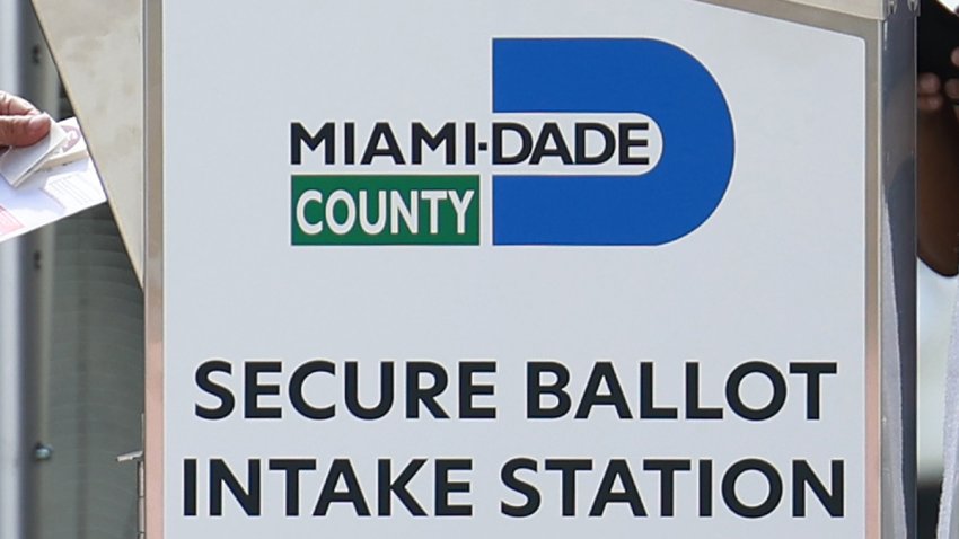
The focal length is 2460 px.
(1) how big is the green rectangle lengthwise
[a] 0.39 metres [b] 0.18 metres
Solution: b
(2) Before I do anything, I need to know how wide the blue letter d logo is.
[a] 1.05 metres [b] 0.23 metres [c] 0.50 metres
Solution: b
(3) How much distance separates the camera from the green rectangle?
[a] 2.37 metres [b] 1.39 metres
Solution: a
